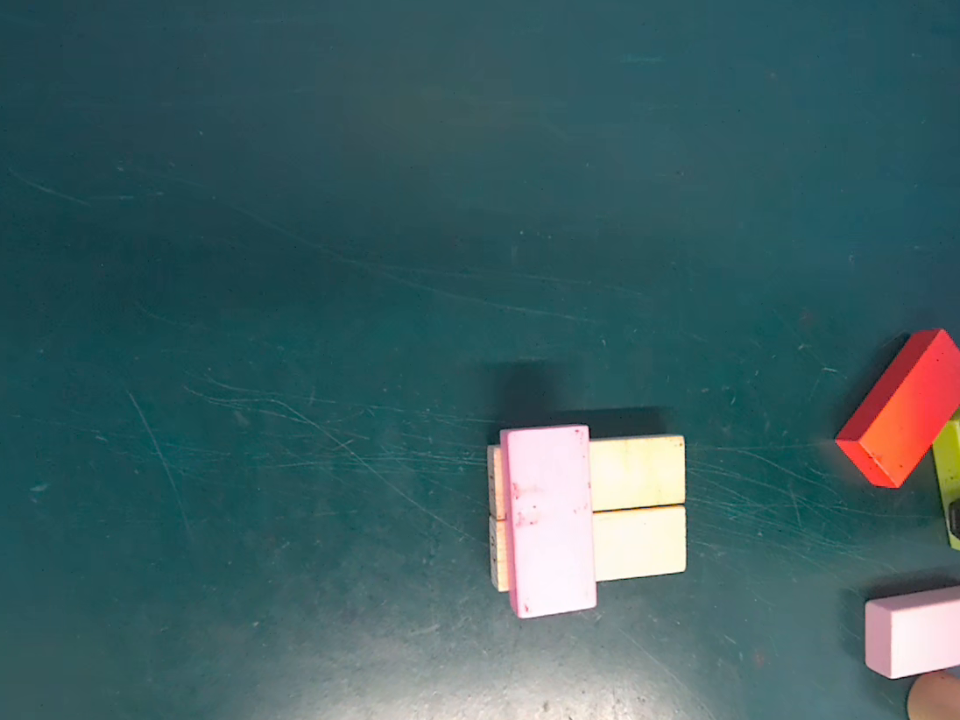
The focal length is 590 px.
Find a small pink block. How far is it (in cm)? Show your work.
Pixel: (934, 628)
Opposite edges: (925, 592), (939, 669)
Apparent size = sqrt((939 - 925)**2 + (669 - 592)**2) = 78 px
Actual size ~ 3.3 cm
Distance = focal length * actual size / apparent size = 590 * 3.3 / 78 = 25.0 cm
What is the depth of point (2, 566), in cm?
18.9
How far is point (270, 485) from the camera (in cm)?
20.7
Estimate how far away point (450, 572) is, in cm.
22.4
